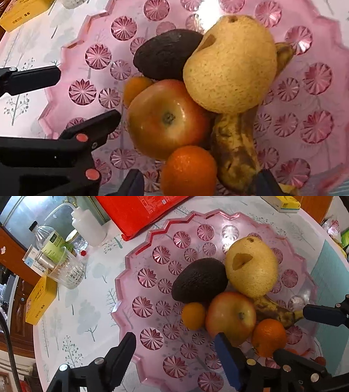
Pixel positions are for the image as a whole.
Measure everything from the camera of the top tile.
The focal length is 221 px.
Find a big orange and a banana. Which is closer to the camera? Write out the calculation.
Big orange: pixel (188, 177), depth ≈ 13.5 cm
Banana: pixel (235, 145), depth ≈ 15.6 cm
Comparison: 13.5 < 15.6
Closer to the camera: big orange
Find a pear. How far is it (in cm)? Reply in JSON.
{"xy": [229, 63], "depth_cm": 13.1}
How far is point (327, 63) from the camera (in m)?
0.158
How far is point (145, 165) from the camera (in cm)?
18.8
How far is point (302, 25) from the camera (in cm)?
17.7
